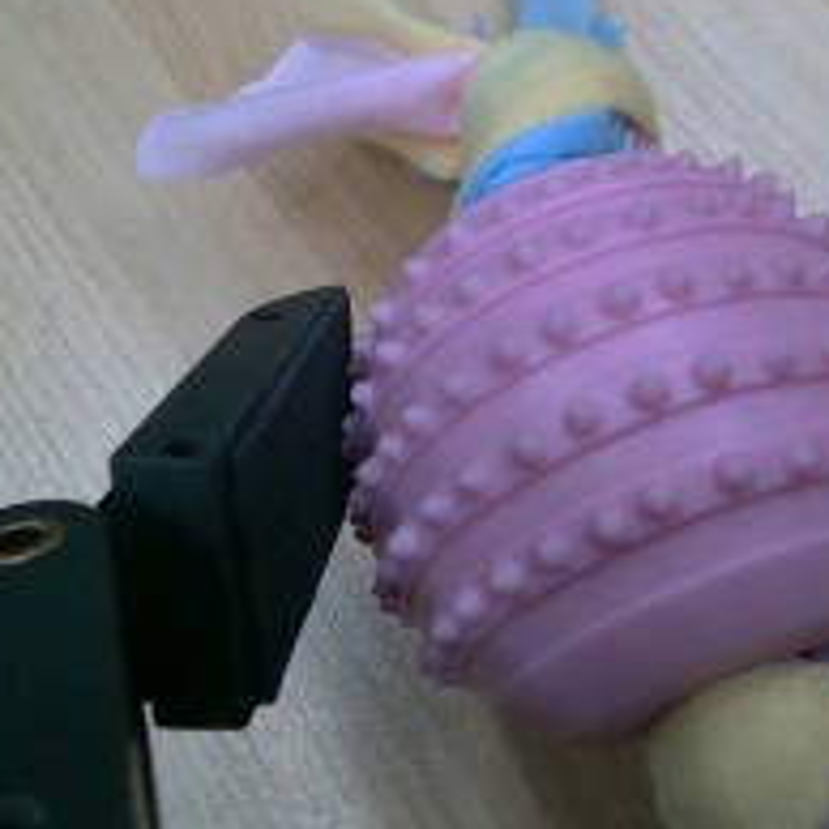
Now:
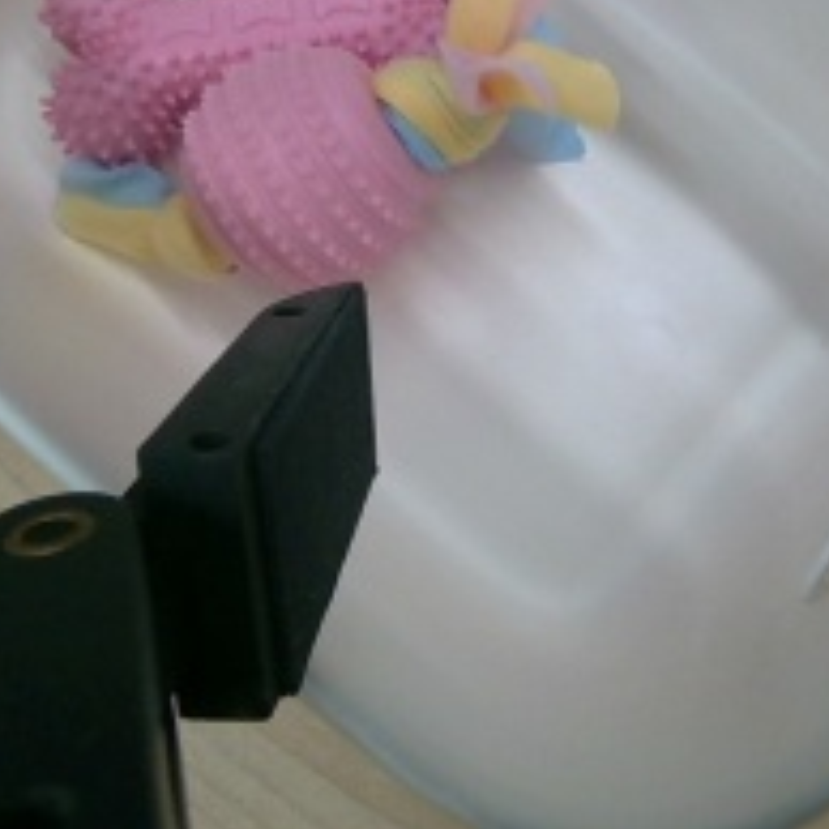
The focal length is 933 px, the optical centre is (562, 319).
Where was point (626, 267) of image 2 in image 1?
out of view
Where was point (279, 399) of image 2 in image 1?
on the gripper
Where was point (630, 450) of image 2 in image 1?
out of view
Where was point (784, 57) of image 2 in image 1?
out of view
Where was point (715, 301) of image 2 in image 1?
out of view
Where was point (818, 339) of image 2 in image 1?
out of view
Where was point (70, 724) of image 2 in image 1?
on the gripper
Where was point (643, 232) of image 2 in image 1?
out of view
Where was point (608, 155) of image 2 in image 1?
out of view
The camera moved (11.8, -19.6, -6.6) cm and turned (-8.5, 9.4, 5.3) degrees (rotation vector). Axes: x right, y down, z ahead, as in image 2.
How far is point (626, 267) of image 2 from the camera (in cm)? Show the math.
Same point in image 1: out of view, so can't triangulate
Depth ~ 25.3 cm
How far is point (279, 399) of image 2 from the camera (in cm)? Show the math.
Same point in image 1: it moves with the camera, so can't triangulate
Depth ~ 7.8 cm
